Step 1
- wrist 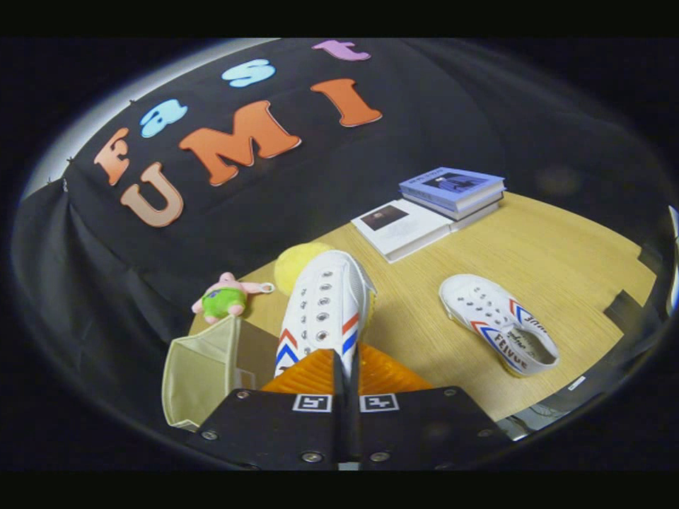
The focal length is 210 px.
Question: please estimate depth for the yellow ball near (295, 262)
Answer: 16.4 inches

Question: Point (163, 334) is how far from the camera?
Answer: 26.6 inches

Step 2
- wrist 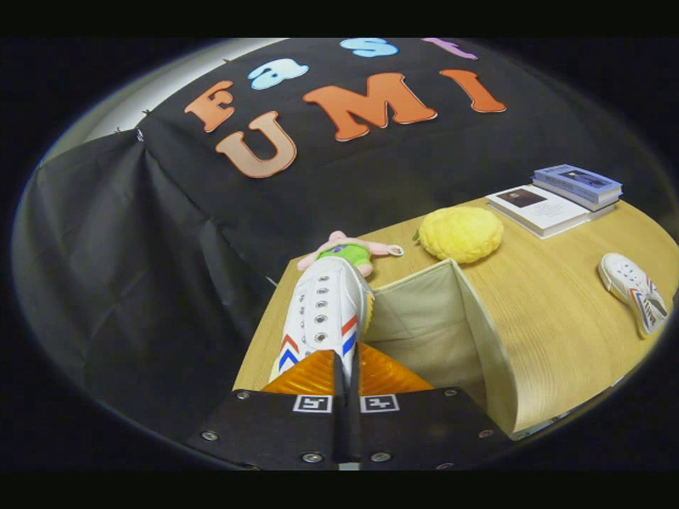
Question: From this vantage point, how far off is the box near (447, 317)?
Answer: 9.2 inches

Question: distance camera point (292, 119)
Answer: 21.6 inches

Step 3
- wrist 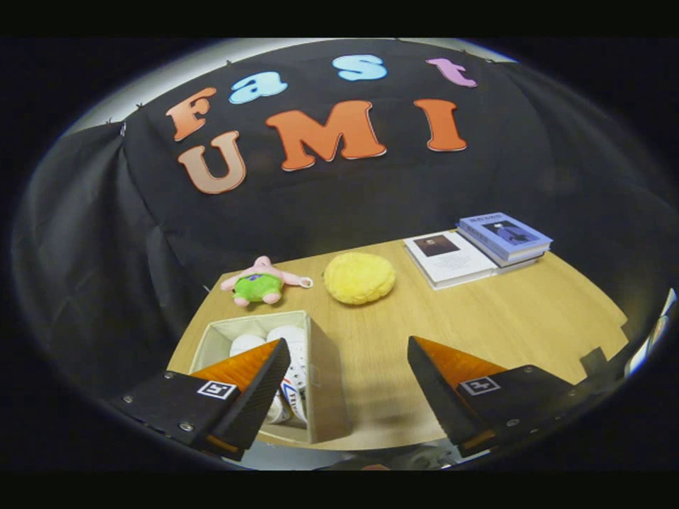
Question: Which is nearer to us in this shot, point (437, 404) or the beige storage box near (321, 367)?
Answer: point (437, 404)

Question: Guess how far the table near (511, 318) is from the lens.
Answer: 12.3 inches

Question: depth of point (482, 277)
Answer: 17.1 inches

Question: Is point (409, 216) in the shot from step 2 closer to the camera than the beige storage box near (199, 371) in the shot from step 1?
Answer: no

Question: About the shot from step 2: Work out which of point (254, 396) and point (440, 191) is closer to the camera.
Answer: point (254, 396)

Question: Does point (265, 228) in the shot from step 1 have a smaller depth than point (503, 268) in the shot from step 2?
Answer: no

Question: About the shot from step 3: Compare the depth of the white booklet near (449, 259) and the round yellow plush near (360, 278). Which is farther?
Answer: the white booklet

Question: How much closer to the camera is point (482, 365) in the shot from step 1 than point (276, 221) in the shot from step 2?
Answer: 22.4 inches

